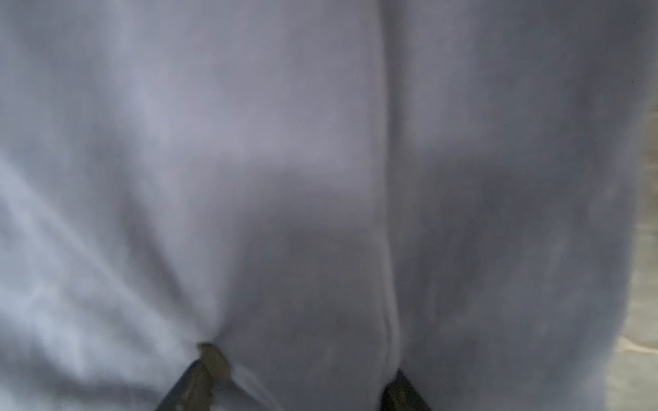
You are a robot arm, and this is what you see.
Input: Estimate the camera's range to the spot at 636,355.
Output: 3.8 inches.
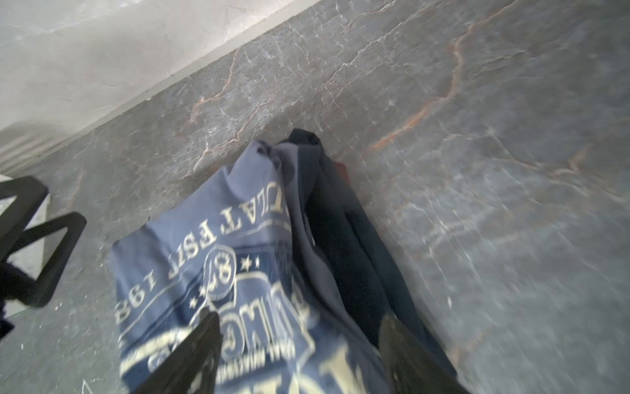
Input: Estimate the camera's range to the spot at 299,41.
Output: 9.5 inches.
